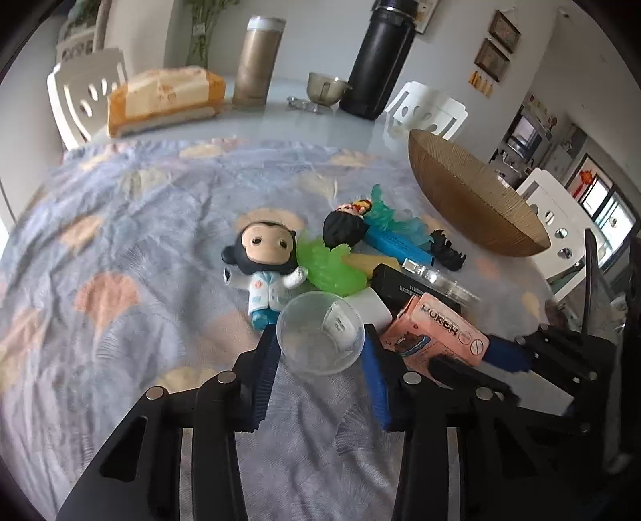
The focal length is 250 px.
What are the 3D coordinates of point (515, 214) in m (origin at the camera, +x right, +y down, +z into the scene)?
(0.346, -0.093, 0.322)

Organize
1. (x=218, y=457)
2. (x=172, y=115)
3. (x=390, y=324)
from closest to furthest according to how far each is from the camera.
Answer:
1. (x=218, y=457)
2. (x=390, y=324)
3. (x=172, y=115)

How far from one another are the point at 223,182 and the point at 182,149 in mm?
95

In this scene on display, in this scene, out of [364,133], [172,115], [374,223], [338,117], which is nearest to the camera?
[374,223]

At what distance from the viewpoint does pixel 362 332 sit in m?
0.117

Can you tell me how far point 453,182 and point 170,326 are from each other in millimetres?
271

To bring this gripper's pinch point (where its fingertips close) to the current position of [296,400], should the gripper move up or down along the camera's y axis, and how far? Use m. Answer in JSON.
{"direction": "down", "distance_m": 0.036}

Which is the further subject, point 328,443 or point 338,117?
point 338,117

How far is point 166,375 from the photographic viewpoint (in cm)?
10.4

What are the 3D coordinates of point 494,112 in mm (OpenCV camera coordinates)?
(1104, -967, 1000)

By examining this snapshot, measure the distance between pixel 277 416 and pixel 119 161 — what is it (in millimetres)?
305

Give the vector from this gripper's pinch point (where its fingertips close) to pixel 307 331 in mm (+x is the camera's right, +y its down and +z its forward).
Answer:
(-6, 3, 14)

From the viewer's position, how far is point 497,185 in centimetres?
33.6

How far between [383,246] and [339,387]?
0.417 feet

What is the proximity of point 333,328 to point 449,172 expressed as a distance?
0.196m

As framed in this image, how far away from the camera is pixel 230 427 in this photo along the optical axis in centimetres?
6.0

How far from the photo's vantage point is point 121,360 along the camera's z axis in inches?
3.82

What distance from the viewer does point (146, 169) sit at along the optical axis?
0.200 meters

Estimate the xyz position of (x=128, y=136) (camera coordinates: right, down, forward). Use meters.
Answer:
(-0.272, -0.188, 0.238)

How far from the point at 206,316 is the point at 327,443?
9.9 cm

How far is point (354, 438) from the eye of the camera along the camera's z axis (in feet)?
0.363

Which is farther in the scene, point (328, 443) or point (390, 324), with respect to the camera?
point (390, 324)

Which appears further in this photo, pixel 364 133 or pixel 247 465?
pixel 364 133

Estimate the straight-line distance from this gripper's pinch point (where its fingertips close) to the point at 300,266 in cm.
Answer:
3.9

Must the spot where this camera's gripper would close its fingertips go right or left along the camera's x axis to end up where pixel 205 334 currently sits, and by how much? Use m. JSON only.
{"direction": "left", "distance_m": 0.063}

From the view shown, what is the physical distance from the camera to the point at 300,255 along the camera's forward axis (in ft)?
0.480

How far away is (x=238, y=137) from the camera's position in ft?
0.954
